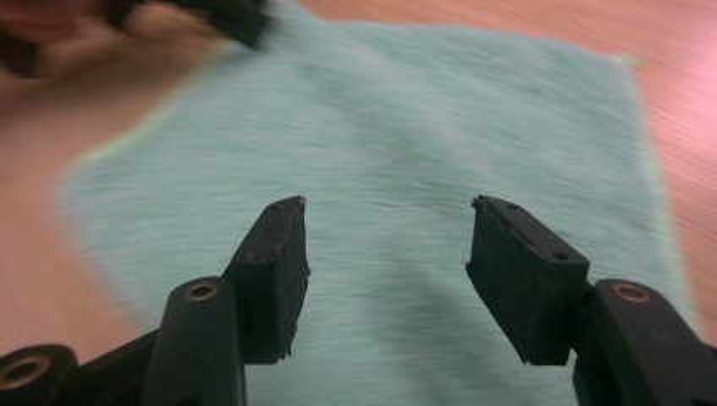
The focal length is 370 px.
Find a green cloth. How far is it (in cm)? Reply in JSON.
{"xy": [386, 120], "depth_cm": 19.6}
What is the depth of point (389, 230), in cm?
15.6
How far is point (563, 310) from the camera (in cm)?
7.0
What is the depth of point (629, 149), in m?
0.17
